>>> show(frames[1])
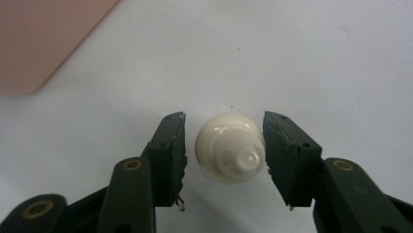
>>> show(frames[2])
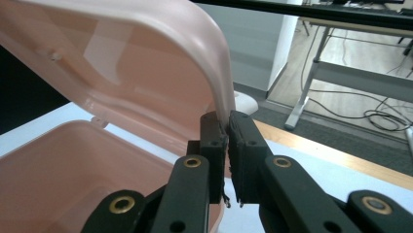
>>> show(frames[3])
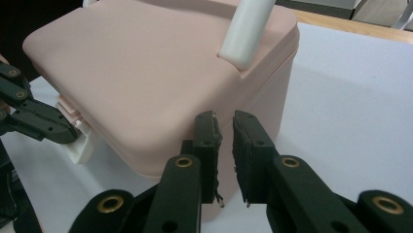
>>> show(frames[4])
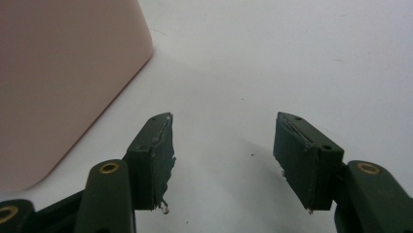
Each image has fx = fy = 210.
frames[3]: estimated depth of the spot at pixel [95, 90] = 11.2 cm
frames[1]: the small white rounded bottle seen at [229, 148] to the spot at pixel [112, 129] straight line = 9.6 cm
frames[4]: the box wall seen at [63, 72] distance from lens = 11.7 cm
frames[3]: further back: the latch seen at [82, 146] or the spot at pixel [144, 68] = The latch seen at [82, 146]
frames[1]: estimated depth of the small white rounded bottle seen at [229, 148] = 7.8 cm
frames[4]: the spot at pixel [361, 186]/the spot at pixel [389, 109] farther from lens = The spot at pixel [389, 109]
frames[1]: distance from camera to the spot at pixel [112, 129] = 14.2 cm
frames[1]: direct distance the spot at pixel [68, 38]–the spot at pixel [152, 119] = 7.7 cm
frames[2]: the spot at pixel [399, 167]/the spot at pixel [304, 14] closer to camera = The spot at pixel [304, 14]
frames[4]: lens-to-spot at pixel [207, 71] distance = 16.2 cm
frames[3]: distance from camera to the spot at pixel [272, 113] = 19.2 cm
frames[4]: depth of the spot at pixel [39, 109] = 11.3 cm
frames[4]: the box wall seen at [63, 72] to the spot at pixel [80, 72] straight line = 1.0 cm
